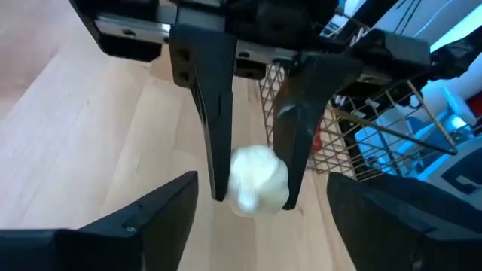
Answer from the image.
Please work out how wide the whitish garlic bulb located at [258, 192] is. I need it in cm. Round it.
3 cm.
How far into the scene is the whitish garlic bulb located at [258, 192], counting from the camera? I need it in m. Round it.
0.11 m.
